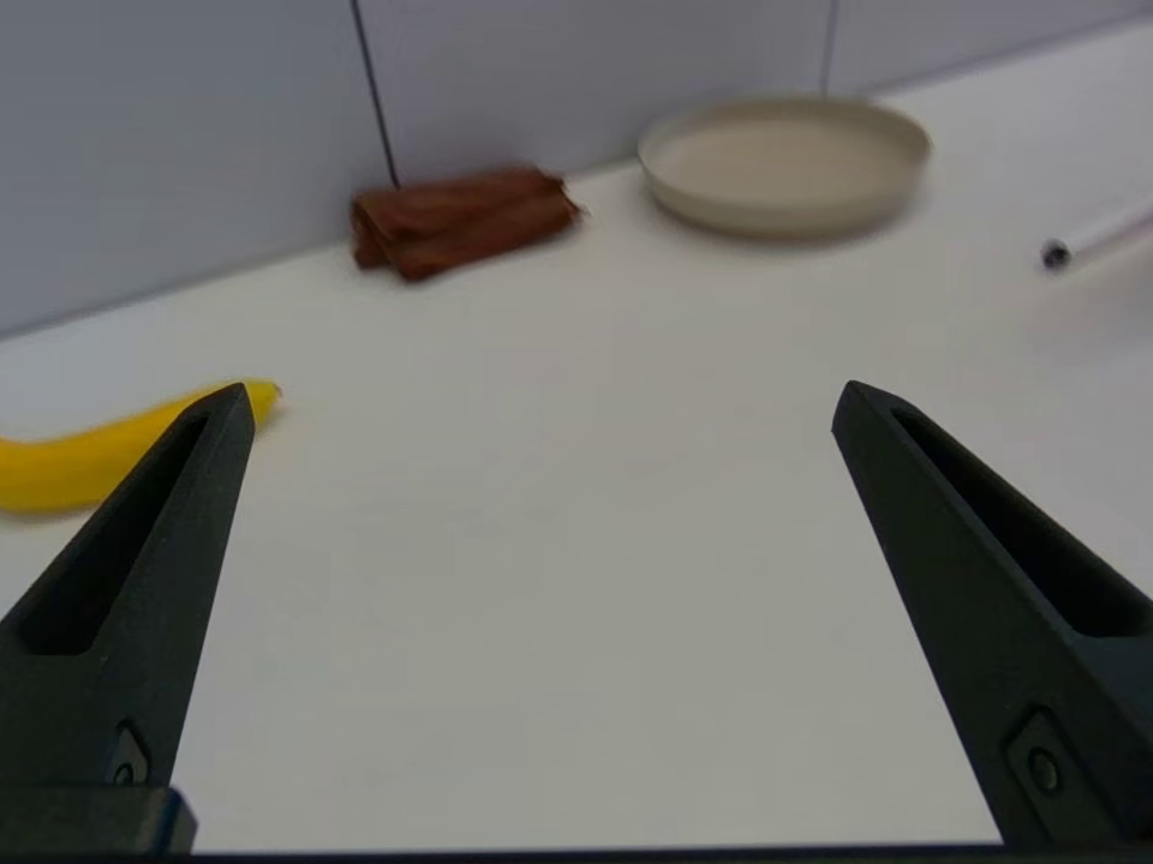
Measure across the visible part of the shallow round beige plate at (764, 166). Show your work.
Real size ≈ 20.3 cm
Edge pixels: (644, 167), (921, 167)
Size in the image = 921 - 644 = 277 px
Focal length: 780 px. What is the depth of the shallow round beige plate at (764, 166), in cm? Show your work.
Distance from the camera = focal length · real size / size in the image = 780 · 20.3 / 277 = 57.2 cm
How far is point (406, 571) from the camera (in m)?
0.363
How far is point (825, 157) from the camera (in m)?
0.622
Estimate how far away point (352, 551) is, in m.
0.379
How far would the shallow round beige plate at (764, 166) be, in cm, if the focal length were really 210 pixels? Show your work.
Distance from the camera = focal length · real size / size in the image = 210 · 20.3 / 277 = 15.4 cm
